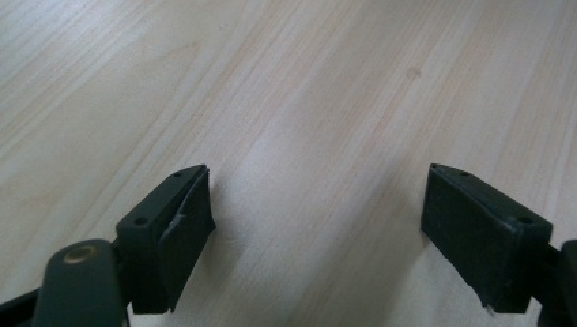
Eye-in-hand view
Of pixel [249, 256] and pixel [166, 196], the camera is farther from pixel [249, 256].
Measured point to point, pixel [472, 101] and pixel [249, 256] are 107 millimetres apart.
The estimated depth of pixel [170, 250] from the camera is 66 millimetres.
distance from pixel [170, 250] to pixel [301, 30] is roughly 106 millimetres
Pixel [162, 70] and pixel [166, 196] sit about 74 millimetres from each other.
